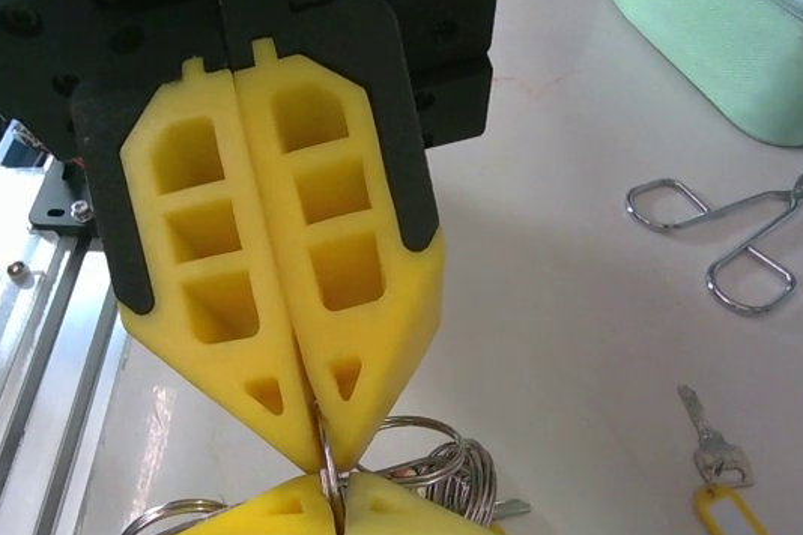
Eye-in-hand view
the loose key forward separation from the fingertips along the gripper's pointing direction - 0.152 m
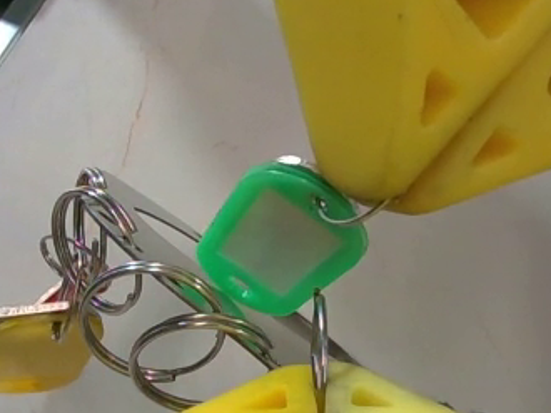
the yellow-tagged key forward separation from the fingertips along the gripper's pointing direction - 0.042 m
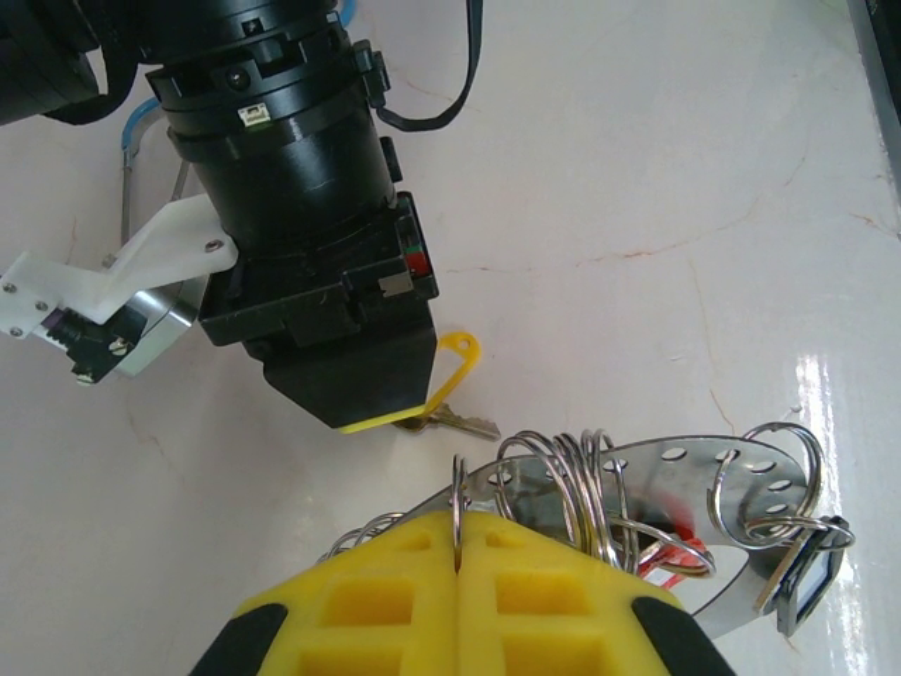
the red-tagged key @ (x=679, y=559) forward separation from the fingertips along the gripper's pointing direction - 0.017 m
